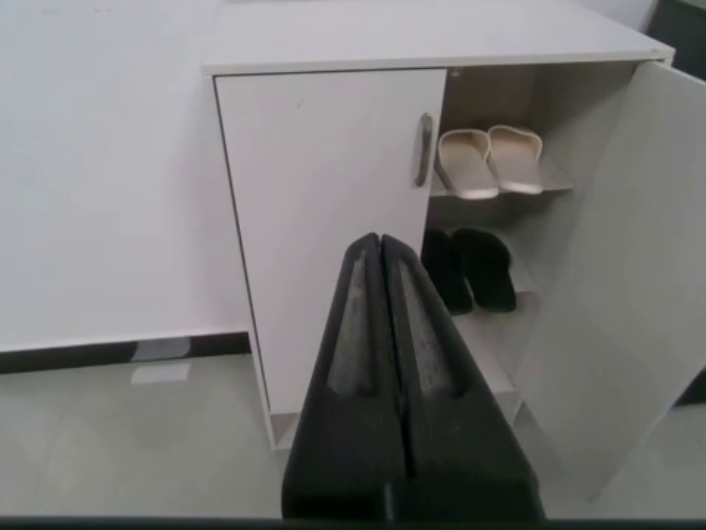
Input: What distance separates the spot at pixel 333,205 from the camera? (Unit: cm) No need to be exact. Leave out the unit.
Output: 52
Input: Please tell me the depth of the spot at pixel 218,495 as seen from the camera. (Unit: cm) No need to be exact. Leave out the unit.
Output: 77
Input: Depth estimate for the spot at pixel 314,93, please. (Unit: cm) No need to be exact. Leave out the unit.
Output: 44
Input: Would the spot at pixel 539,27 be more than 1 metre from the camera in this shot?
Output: no
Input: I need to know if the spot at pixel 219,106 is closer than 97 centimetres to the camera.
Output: yes
